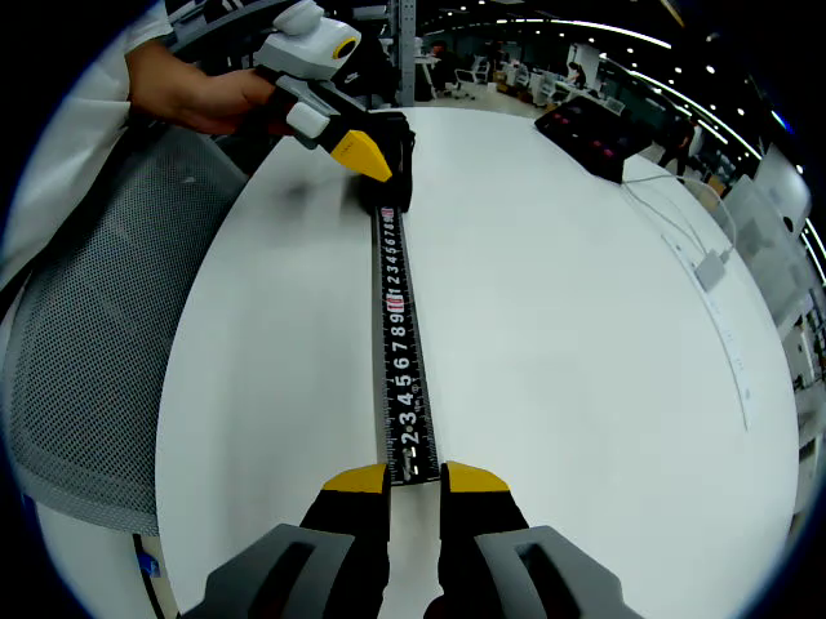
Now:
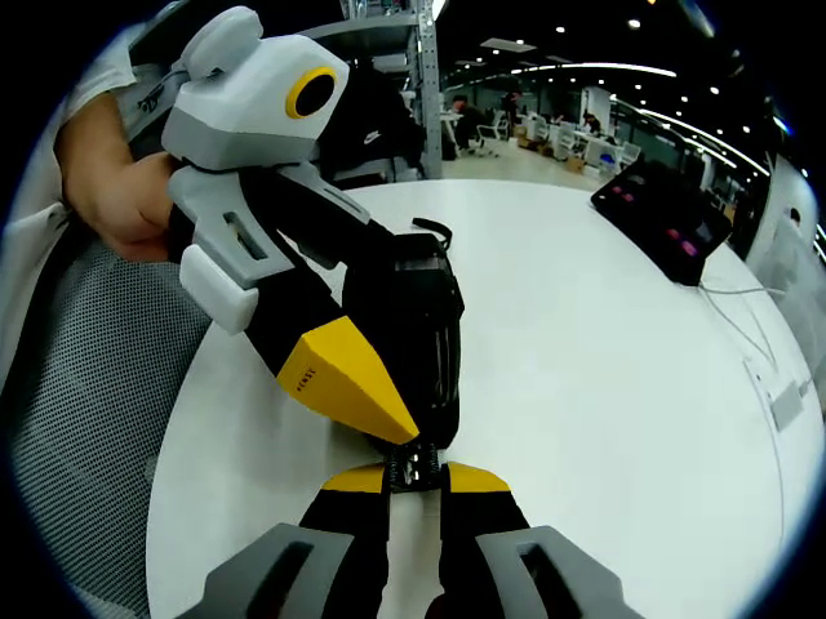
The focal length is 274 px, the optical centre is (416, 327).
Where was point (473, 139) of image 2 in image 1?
[450, 82]
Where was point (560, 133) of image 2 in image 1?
[541, 81]
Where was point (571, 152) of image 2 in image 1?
[550, 100]
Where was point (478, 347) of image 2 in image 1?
[429, 183]
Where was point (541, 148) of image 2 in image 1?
[520, 94]
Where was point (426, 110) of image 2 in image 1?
[402, 54]
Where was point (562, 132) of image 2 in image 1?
[543, 80]
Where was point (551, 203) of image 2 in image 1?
[500, 124]
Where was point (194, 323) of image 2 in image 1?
[222, 199]
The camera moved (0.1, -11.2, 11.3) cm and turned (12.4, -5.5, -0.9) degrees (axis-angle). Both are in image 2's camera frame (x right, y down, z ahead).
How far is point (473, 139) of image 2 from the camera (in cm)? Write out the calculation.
Match in image 1: (450, 82)
Lens distortion: too large to triangulate
Estimated depth ≈ 360.5 cm
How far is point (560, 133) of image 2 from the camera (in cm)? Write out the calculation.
Match in image 1: (541, 81)
Lens distortion: too large to triangulate
Estimated depth ≈ 299.9 cm
